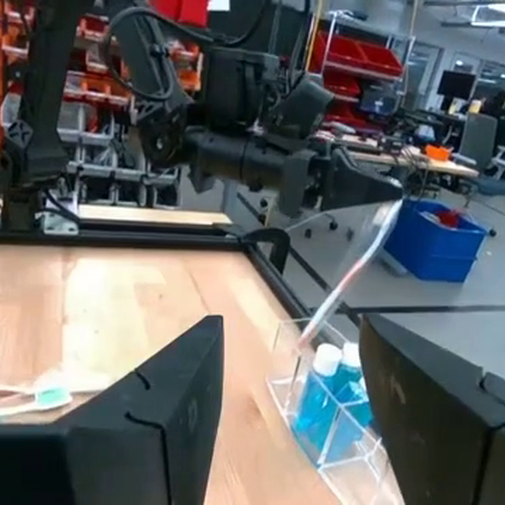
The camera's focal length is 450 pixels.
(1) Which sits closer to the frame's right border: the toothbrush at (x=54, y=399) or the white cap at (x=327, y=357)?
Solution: the white cap
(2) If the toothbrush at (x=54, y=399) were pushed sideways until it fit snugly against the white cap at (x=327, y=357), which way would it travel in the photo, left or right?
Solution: right
